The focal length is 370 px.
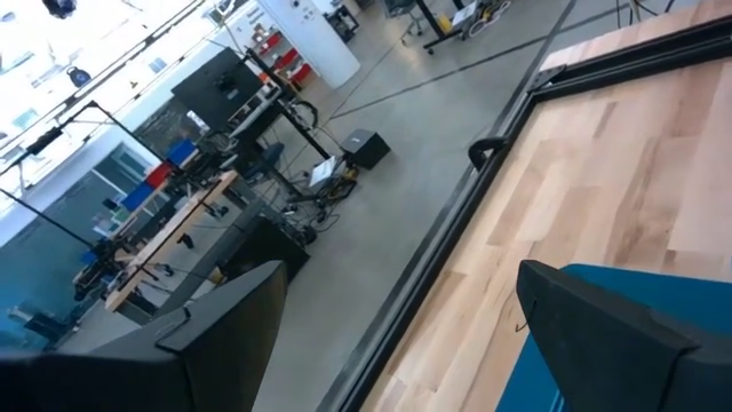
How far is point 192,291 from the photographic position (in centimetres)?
279.5

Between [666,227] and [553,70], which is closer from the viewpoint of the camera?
[666,227]

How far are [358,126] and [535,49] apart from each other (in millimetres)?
2045

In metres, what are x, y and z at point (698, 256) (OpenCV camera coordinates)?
(0.317, 0.046, 0.354)

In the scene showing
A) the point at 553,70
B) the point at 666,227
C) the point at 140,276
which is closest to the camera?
the point at 666,227

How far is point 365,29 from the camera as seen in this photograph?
5.829 m

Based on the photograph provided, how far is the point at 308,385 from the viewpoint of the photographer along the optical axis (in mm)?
2005

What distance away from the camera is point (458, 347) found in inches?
18.18

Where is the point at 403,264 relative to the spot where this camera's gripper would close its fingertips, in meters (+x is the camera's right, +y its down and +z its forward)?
(0.189, 0.307, 2.078)

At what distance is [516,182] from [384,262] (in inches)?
69.82

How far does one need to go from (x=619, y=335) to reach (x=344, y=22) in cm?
619.4

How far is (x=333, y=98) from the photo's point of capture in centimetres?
521.9

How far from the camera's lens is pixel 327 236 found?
3.101 meters

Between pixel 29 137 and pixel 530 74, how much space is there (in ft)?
15.862

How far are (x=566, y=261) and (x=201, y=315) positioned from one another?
0.461m

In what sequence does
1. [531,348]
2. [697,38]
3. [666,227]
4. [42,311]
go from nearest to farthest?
[531,348], [666,227], [697,38], [42,311]

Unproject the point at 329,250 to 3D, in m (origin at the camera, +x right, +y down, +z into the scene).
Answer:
(-0.308, 0.317, 2.908)

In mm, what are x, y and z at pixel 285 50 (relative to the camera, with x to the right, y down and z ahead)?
(-1174, -2214, 5162)

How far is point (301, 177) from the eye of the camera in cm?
381.9

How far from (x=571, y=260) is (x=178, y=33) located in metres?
5.306

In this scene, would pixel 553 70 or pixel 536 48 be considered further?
pixel 536 48

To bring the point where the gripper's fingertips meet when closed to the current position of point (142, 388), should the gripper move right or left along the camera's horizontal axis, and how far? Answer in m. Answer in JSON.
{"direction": "left", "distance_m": 0.041}

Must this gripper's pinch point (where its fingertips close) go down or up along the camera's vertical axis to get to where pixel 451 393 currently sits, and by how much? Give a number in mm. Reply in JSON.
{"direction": "down", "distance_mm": 193}

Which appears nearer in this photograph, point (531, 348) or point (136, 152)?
point (531, 348)

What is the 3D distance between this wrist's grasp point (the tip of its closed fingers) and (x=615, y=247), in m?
0.406

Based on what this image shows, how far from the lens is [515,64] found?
303.2 centimetres

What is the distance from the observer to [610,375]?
7.2 centimetres
